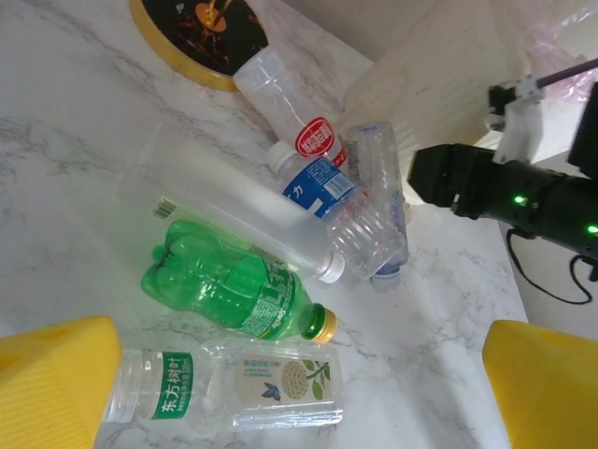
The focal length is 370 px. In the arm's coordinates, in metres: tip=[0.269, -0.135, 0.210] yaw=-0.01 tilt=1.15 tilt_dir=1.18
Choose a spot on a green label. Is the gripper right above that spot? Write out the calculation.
Green label: pixel (173, 385)
Where the gripper would land: (104, 381)
Offset right in the image ≈ 0.029 m
Offset up in the image ≈ -0.003 m
Image right, in the arm's axes = (cos(yaw), sin(yaw)) = (cos(-0.01), sin(-0.01)) = (1.000, -0.010)
Image up, in the arm's axes = (-sin(yaw), cos(yaw)) = (0.010, 1.000)
Move = offset right × image right + offset up × image up = 0.029 × (1.000, -0.010) + (-0.003) × (0.010, 1.000) = (0.029, -0.003) m
New position = tip + move = (0.269, -0.135) + (0.029, -0.003) = (0.298, -0.138) m
Distance to move = √(0.029² + (-0.003)²) = 0.029 m
Lined up (within 0.02 m)? 0.029 ≥ 0.02, so no
